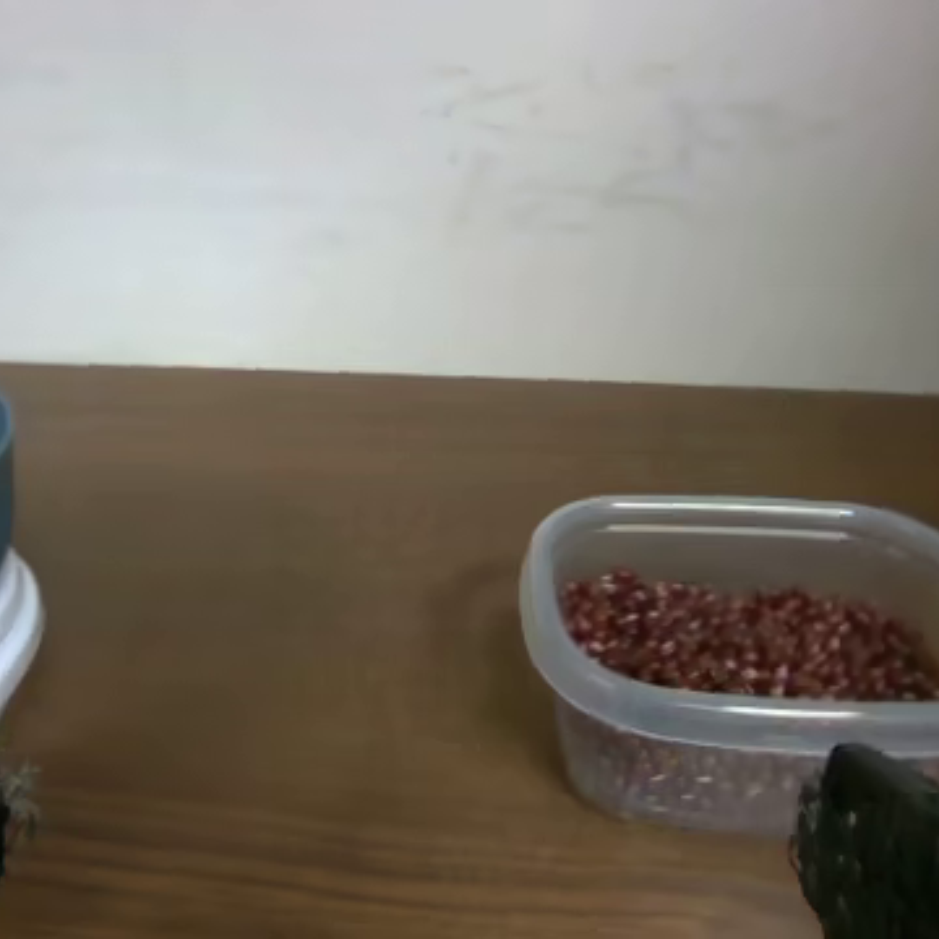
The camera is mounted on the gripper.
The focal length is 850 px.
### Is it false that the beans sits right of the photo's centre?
no

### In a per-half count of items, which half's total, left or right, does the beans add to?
right

